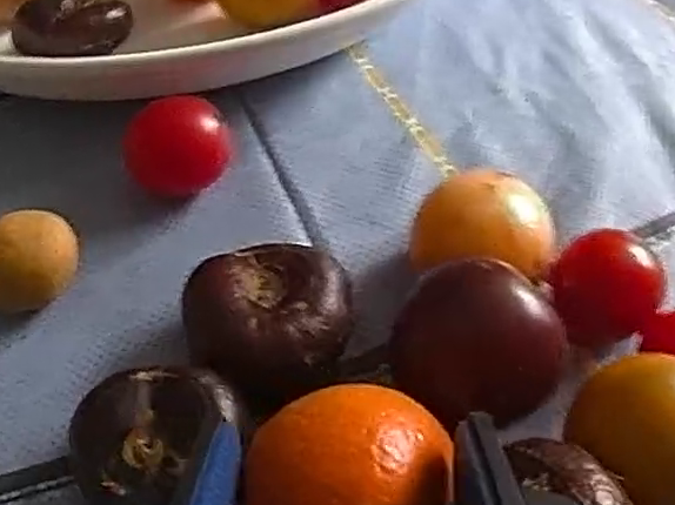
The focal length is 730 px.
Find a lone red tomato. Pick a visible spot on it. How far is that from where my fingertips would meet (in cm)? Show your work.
Where the fingertips would meet: at (346, 449), depth: about 13.1 cm
Lone red tomato: at (175, 143), depth: about 20.4 cm
Forward = object depth - fingertip depth = 20.4 - 13.1 = 7.3 cm
Right of the fingertips: about -5.0 cm
Down from the fingertips: about -6.9 cm
Distance = sqrt(forward^2 + right^2 + down^2) = sqrt(7.3^2 + (-5.0)^2 + (-6.9)^2) = 11.2 cm
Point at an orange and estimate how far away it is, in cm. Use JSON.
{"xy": [351, 503], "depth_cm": 11.3}
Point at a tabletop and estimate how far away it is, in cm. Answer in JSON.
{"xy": [653, 73], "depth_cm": 27.5}
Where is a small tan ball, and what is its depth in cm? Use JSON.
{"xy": [26, 261], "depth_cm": 17.8}
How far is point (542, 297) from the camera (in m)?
0.153
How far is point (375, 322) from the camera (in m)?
0.190
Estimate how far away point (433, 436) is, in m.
0.124
